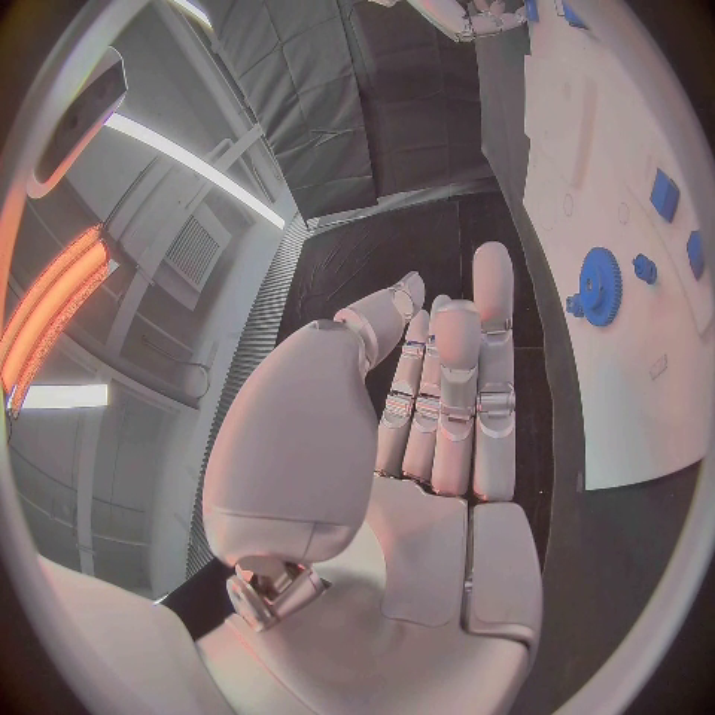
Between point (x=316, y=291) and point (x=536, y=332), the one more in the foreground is point (x=536, y=332).
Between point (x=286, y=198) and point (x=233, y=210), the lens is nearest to point (x=233, y=210).
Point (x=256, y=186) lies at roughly 2.13 meters from the camera.
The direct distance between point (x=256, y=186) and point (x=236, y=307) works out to 1.67 meters.
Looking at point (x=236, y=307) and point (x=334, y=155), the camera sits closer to point (x=334, y=155).
